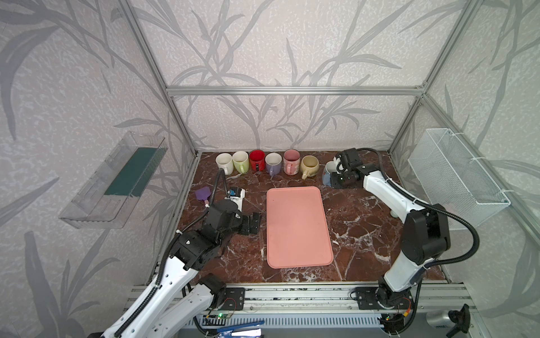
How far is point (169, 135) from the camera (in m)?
1.04
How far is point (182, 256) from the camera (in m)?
0.46
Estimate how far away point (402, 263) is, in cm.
57.0
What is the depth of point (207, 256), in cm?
48.1
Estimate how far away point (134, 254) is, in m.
0.79
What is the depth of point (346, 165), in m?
0.72
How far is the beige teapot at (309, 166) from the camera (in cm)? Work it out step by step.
Real size ≈ 11.5 cm
Edge pixels: (309, 155), (309, 176)
Size in the image = 176 − 155 = 21 px
Focal length ≈ 210 px
Distance from the camera = focal length × real size / size in the image = 210 × 11.5 / 21 = 115.0 cm
